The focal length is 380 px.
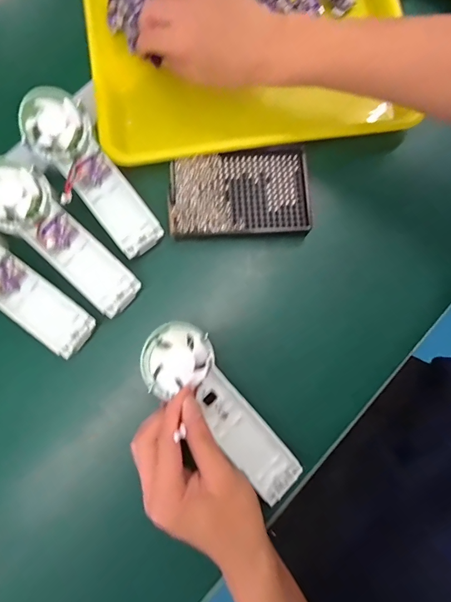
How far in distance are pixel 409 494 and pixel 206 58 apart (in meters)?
0.443

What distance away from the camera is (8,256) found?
34.5cm

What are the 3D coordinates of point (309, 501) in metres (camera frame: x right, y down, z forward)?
(0.084, 0.202, 0.413)

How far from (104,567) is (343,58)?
0.633 m

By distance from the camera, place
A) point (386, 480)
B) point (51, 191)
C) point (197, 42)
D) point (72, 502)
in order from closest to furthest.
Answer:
point (197, 42), point (51, 191), point (386, 480), point (72, 502)

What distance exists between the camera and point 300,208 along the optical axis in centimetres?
38.3

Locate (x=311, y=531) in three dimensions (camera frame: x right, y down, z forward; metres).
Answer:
(0.084, 0.225, 0.402)

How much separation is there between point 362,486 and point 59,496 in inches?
14.76

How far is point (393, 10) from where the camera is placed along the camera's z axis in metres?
0.401

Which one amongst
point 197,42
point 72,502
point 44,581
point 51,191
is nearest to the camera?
point 197,42

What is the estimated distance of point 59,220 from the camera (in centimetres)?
35.2

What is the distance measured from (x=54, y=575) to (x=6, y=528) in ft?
0.265

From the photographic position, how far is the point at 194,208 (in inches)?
14.78

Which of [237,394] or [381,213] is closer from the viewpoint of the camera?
[237,394]

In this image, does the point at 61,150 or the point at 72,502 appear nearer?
the point at 61,150

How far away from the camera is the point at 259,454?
0.354 meters

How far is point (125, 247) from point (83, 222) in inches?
1.85

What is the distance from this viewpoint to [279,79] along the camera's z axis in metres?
0.331

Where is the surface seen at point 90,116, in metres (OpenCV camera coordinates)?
(-0.134, -0.183, 0.361)

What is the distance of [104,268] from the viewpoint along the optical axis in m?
0.352

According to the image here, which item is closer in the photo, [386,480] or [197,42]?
[197,42]

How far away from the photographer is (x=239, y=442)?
0.355 m

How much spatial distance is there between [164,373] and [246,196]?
0.621 feet
